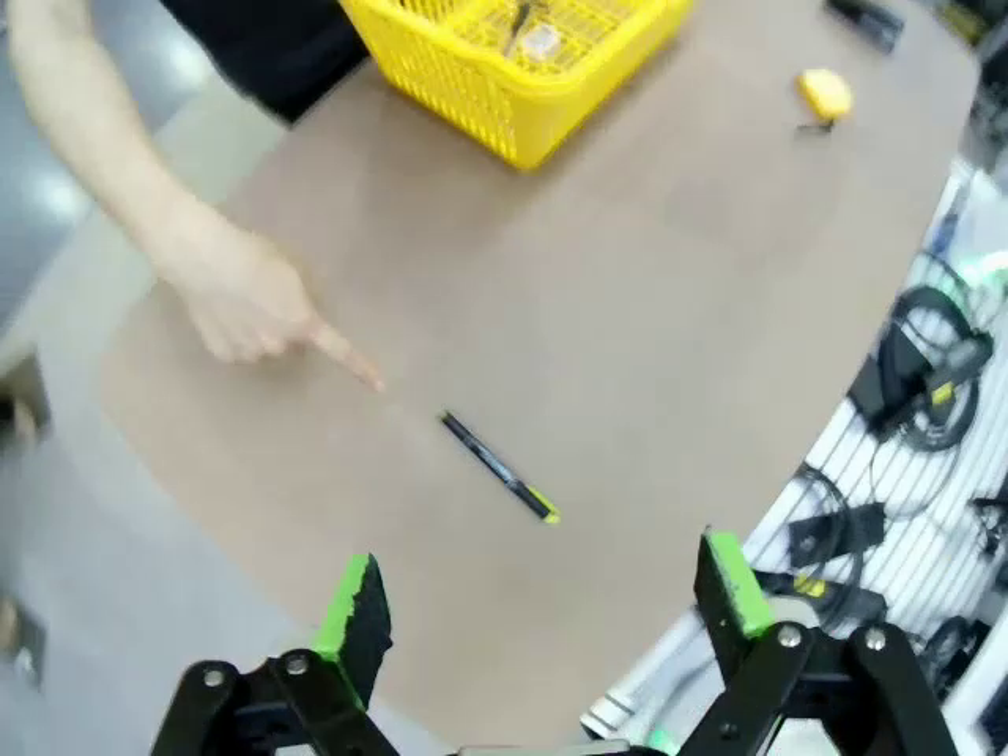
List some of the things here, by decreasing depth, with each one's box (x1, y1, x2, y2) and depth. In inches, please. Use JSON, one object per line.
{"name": "coiled black cable", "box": [877, 285, 980, 452], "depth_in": 24.5}
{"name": "black plastic object", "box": [788, 502, 885, 569], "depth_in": 23.6}
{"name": "coiled black cable", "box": [795, 461, 865, 630], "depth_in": 23.6}
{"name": "black plastic object", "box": [753, 570, 888, 624], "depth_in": 22.8}
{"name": "black marker pen", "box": [441, 411, 559, 524], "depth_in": 18.5}
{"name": "yellow plastic basket", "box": [342, 0, 693, 169], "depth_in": 12.8}

